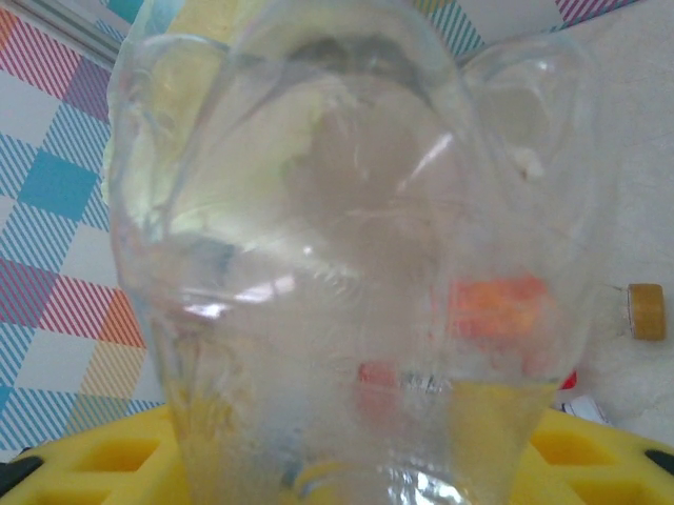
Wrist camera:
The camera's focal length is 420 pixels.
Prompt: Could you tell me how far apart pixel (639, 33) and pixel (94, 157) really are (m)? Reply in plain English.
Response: Pixel (94, 157) lies at a distance from pixel (639, 33) of about 0.750 m.

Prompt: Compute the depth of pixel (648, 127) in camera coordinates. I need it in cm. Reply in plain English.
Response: From the viewpoint of this photo, pixel (648, 127) is 35.8 cm away.

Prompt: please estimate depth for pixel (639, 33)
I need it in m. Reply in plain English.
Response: The estimated depth of pixel (639, 33) from the camera is 0.391 m.

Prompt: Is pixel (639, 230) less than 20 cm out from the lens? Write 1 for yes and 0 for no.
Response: 0

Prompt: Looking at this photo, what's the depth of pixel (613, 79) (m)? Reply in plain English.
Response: The estimated depth of pixel (613, 79) from the camera is 0.394 m.

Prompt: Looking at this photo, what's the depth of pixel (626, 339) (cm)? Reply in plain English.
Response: Pixel (626, 339) is at a depth of 31.8 cm.

